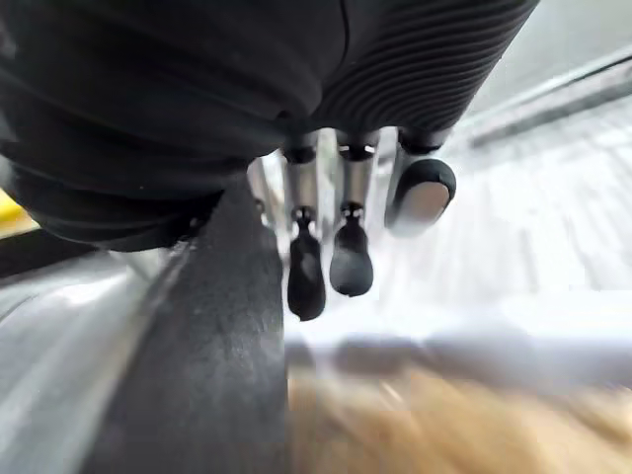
Of the spot at <430, 118> and the spot at <402, 79>, the camera is farther from the spot at <430, 118>.
The spot at <430, 118> and the spot at <227, 359> are 107 mm apart.
The depth of the spot at <358, 47> is 64 mm.
By my estimate, the spot at <380, 24> is 61 mm from the camera.
Relative to the camera, the spot at <592, 456> is deeper than the spot at <151, 455> by 95 mm.
